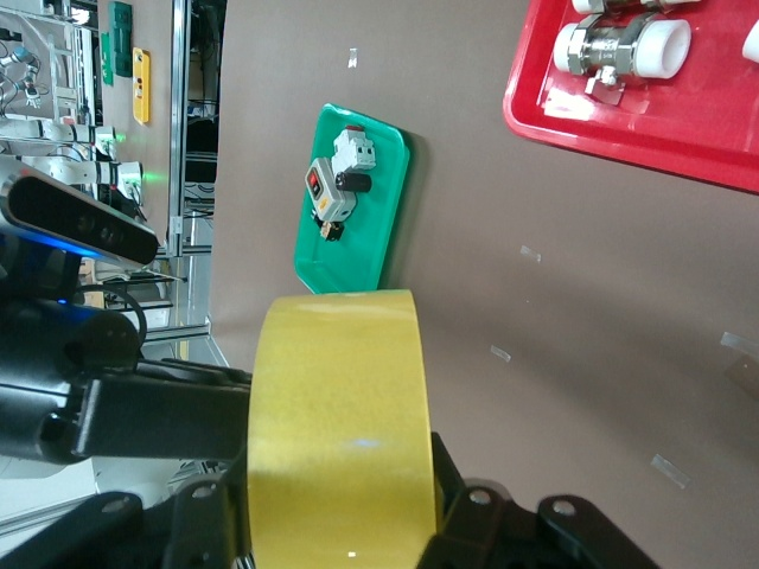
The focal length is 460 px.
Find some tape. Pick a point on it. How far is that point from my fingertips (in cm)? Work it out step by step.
Where the fingertips would meet: at (352, 453), depth ≈ 16.4 cm
Tape: at (340, 483), depth ≈ 11.8 cm
Forward = object depth - fingertip depth = 11.8 - 16.4 = -4.6 cm
Right of the fingertips ≈ 0.0 cm
Down from the fingertips ≈ -0.9 cm
Straight-line distance = √(forward² + right² + down²) = √((-4.6)² + 0.0² + (-0.9)²) = 4.7 cm
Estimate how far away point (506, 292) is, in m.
0.542
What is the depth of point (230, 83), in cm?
126.1
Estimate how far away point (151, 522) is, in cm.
11.0
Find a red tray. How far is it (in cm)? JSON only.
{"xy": [686, 125], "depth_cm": 37.4}
